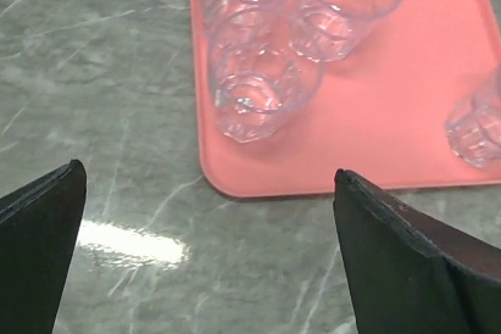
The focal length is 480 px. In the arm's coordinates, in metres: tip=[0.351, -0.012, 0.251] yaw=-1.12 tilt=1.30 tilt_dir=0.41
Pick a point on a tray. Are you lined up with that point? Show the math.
Tray: pixel (373, 118)
Spot straight below the gripper: (171, 268)
Error right in the picture ≈ 0.172 m
Error up in the picture ≈ 0.133 m
Picture right, in the arm's axes = (cos(yaw), sin(yaw)) = (cos(-1.12), sin(-1.12)) = (0.436, -0.900)
Picture up, in the arm's axes = (-sin(yaw), cos(yaw)) = (0.900, 0.436)
Move = error right × picture right + error up × picture up = 0.172 × (0.436, -0.900) + 0.133 × (0.900, 0.436) = (0.195, -0.097) m
Target = tip + move = (0.351, -0.012) + (0.195, -0.097) = (0.546, -0.109) m
Distance to move = √(0.195² + (-0.097)²) = 0.218 m
Lined up (within 0.02 m)? 0.218 ≥ 0.02, so no
